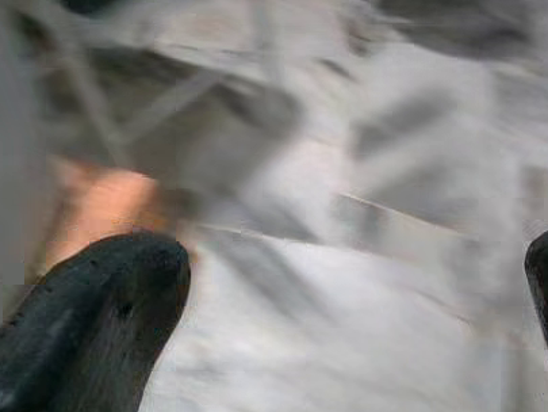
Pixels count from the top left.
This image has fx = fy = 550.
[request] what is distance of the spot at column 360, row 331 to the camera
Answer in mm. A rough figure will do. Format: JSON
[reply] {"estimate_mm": 859}
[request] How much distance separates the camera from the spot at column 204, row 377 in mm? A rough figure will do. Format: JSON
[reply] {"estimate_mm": 810}
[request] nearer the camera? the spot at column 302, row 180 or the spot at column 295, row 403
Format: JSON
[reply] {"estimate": "spot at column 295, row 403"}
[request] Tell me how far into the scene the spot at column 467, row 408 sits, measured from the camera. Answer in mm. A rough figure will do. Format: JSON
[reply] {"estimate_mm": 788}
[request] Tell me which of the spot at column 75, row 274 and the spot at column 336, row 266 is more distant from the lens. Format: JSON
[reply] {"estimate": "spot at column 336, row 266"}
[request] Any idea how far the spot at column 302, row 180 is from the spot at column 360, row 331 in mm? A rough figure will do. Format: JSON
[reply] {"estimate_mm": 330}
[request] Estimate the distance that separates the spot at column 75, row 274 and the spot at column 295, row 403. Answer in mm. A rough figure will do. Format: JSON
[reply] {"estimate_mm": 767}
